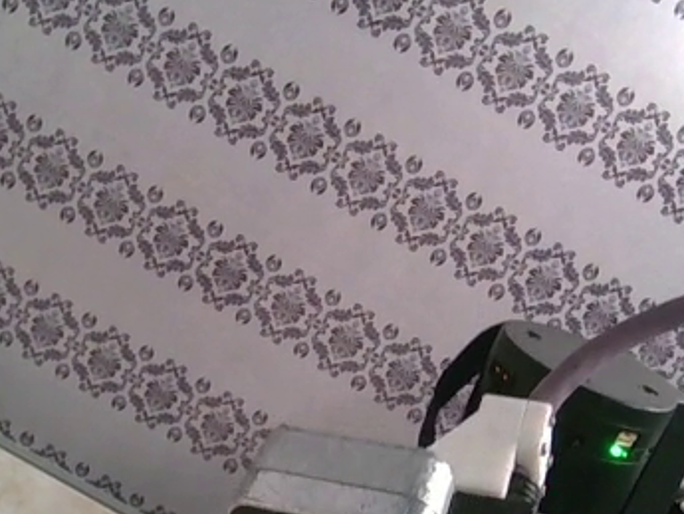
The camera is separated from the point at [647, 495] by 250mm.
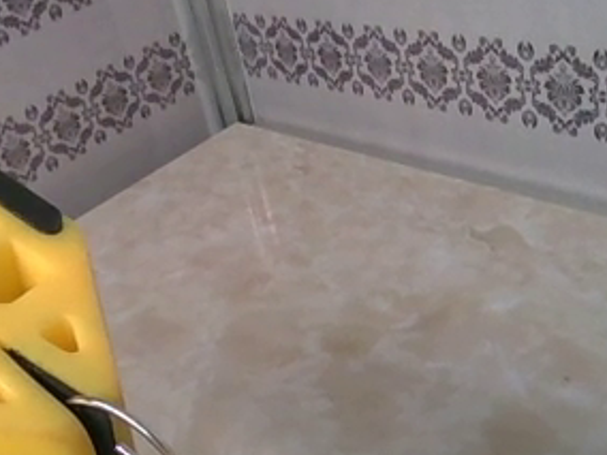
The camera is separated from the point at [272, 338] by 581mm.
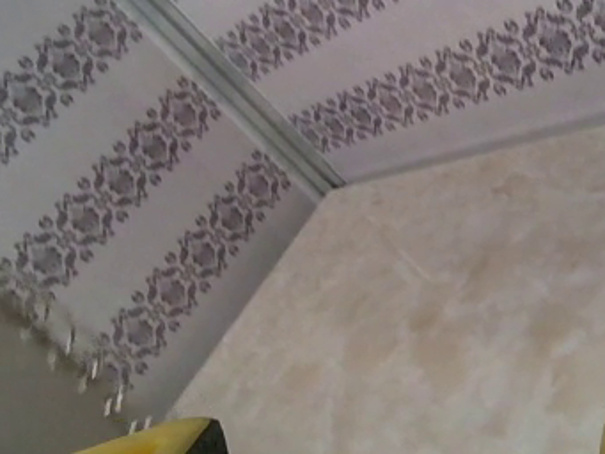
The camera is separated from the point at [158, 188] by 886mm.
